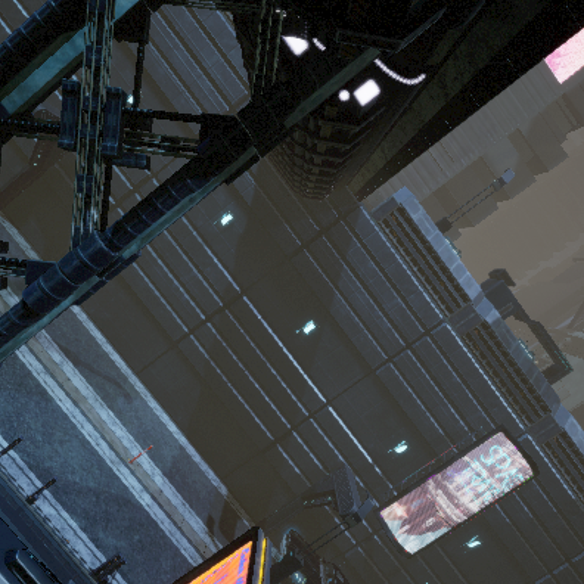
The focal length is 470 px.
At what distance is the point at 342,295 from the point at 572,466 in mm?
12613

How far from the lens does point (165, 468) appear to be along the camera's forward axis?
17.1 m

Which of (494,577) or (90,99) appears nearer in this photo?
(90,99)

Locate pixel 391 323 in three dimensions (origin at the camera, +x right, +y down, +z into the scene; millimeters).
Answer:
(4122, 1404, 19961)

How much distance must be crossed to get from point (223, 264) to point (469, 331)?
35.4 ft

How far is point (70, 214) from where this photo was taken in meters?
19.6

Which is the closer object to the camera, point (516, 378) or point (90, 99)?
point (90, 99)

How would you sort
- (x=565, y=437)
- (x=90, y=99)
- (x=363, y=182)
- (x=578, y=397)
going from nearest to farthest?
(x=90, y=99)
(x=363, y=182)
(x=565, y=437)
(x=578, y=397)

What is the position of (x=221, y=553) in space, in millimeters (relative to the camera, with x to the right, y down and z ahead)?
(-1395, 5169, 8923)

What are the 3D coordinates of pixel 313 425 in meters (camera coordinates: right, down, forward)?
(0.87, 5.82, 20.08)

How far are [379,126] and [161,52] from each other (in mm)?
13192

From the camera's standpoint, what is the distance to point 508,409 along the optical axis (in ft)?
65.7

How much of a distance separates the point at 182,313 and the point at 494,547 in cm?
1724

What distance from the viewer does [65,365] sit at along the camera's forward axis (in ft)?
52.4

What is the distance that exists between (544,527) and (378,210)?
613 inches

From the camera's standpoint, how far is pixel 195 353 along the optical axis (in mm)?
19835

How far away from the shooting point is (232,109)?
19.4m

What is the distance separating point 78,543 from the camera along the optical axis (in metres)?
11.2

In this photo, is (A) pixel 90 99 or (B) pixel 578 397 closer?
(A) pixel 90 99

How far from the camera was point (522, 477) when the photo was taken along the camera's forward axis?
66.4 ft

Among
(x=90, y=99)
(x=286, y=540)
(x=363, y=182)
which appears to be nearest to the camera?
(x=90, y=99)

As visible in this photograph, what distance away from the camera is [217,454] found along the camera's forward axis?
20.4 meters

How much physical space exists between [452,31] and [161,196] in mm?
4542
